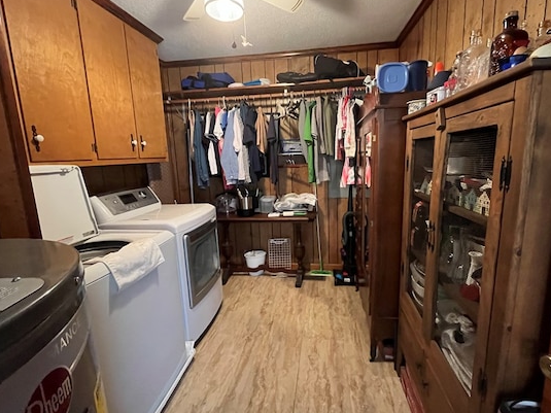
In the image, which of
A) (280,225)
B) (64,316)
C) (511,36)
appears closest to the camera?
(64,316)

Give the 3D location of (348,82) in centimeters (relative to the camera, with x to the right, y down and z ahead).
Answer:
(71, -119, 258)

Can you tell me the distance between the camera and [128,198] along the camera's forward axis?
2245 millimetres

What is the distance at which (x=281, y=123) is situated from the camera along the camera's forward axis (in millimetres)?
2958

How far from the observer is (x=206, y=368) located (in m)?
1.88

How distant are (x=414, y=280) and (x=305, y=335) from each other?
102cm

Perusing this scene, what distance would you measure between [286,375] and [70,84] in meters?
2.20

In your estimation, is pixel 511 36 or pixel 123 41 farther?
pixel 123 41

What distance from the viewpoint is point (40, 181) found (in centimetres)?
154

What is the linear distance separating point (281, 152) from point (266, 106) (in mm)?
547

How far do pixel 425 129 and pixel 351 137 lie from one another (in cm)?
133

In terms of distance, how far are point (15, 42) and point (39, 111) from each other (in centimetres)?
32

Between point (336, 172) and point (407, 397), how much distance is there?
203cm

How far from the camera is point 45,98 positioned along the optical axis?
156cm

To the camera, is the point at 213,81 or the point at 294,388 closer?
the point at 294,388

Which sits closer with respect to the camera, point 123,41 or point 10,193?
point 10,193

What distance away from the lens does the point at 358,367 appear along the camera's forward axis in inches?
70.4

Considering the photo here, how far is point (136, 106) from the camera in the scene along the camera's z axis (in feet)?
7.46

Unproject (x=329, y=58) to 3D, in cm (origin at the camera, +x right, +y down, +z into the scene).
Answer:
(51, -138, 251)

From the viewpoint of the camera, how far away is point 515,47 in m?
0.78

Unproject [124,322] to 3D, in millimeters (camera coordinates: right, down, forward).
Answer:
(-675, 521, 1304)

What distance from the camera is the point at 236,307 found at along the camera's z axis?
8.38 ft

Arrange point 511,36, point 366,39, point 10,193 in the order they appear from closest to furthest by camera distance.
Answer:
point 511,36 < point 10,193 < point 366,39
